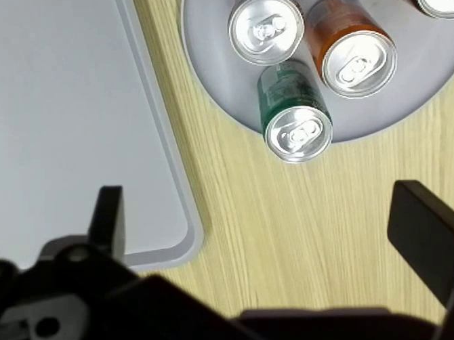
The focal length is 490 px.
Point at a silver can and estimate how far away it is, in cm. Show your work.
Location: (266, 21)
Edges: (230, 16), (302, 16)
Apparent size = 302 - 230 = 72 px
True size: about 5.2 cm
Depth = focal length * true size / apparent size = 490 * 5.2 / 72 = 35.4 cm
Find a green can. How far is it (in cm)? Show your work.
Location: (293, 112)
Edges: (262, 122), (324, 101)
Apparent size = sqrt((324 - 262)^2 + (122 - 101)^2) = 65 px
True size: about 5.4 cm
Depth = focal length * true size / apparent size = 490 * 5.4 / 65 = 40.7 cm
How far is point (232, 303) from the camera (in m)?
0.66
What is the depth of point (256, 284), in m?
0.64
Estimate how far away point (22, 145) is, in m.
0.57
